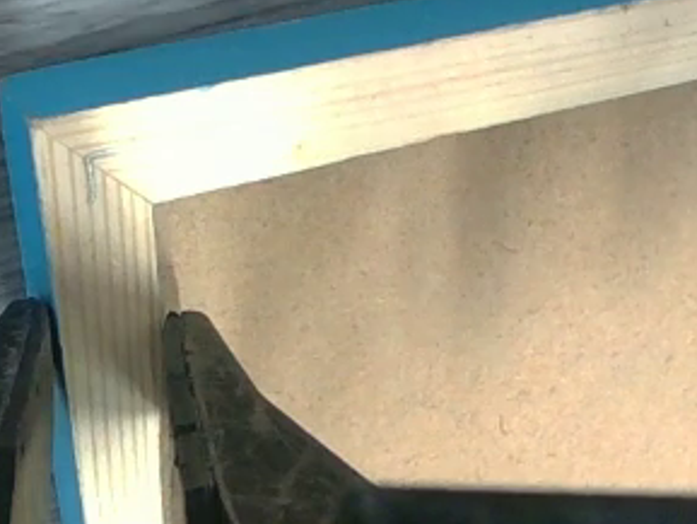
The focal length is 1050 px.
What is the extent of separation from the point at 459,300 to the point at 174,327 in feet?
0.217

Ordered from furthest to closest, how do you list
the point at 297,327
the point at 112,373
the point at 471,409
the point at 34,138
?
the point at 471,409, the point at 297,327, the point at 112,373, the point at 34,138

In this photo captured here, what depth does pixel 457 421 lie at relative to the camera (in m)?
0.198

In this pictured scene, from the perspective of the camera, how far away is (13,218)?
14.5cm

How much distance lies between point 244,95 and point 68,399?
4.9cm

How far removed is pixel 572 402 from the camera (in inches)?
8.28

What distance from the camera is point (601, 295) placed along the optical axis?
20.1 cm

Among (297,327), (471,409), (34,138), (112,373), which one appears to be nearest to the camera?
(34,138)

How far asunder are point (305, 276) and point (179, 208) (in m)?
0.026

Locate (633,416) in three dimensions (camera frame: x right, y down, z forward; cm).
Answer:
(5.3, 3.0, 22.0)

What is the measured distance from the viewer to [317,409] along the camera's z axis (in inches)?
7.10

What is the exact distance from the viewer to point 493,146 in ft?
0.570

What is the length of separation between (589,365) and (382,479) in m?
0.045

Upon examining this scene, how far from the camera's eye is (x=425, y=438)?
0.643ft

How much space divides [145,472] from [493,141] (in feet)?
0.246

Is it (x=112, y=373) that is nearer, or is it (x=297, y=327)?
(x=112, y=373)

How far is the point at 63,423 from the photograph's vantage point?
0.483 feet

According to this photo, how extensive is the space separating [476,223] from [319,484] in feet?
0.322

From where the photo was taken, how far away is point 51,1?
0.135 meters

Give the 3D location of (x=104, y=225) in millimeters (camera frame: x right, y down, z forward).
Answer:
(-32, -5, 133)

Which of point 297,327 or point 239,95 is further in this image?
point 297,327

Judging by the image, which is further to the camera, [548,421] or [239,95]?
[548,421]

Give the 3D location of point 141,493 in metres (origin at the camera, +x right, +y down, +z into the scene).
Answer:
(-0.032, 0.035, 0.158)
